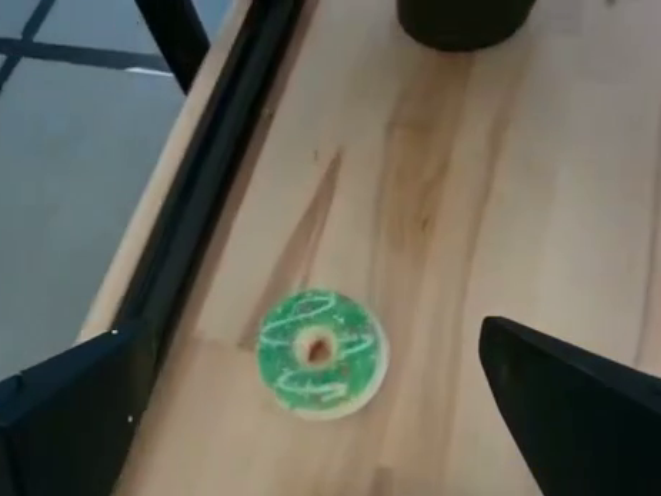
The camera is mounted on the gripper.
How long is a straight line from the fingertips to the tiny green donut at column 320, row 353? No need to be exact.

5 cm.

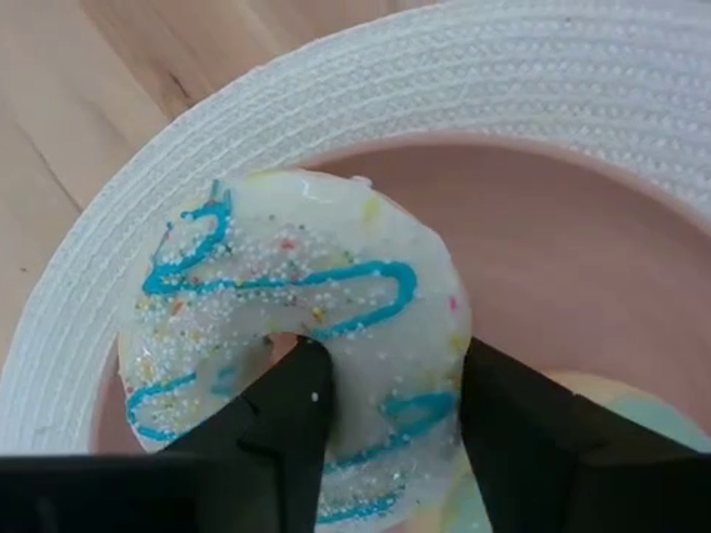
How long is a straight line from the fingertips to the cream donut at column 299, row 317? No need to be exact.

3 cm.

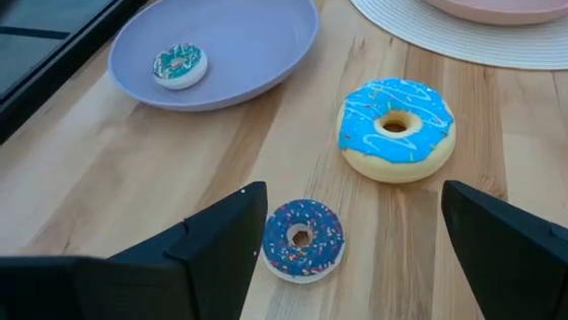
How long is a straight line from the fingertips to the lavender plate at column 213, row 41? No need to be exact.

27 cm.

